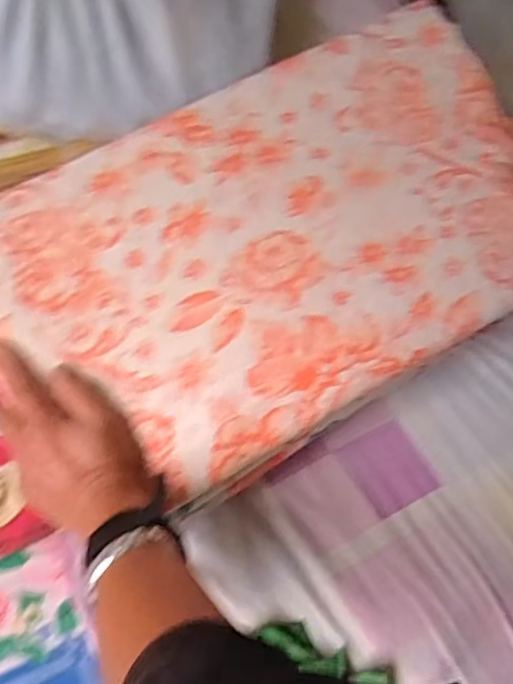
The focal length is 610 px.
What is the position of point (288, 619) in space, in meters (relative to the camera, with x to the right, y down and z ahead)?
(0.025, 0.219, 0.465)

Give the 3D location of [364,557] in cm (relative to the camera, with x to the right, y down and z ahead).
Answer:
(9.0, 17.8, 48.8)

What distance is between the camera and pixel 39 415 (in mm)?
458

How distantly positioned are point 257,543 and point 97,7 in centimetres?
44.9

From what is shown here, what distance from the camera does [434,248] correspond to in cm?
51.8

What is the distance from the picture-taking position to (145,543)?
358mm

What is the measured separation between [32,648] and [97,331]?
259mm

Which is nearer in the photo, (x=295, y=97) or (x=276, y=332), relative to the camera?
(x=276, y=332)

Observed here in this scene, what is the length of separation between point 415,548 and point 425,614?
0.052 m

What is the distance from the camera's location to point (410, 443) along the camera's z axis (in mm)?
530

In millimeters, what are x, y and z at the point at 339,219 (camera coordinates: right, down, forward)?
(71, -105, 525)

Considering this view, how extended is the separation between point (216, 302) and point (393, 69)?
293 mm

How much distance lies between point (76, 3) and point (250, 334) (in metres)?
0.292

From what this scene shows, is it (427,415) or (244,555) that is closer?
(244,555)

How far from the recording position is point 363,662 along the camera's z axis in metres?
0.451

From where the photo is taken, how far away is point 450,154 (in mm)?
559

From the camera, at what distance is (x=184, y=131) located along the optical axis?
54.2cm

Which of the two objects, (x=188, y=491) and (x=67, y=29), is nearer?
(x=188, y=491)

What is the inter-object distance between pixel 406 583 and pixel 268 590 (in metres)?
0.113

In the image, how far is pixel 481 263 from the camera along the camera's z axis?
20.30 inches

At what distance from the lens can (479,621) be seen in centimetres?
46.7
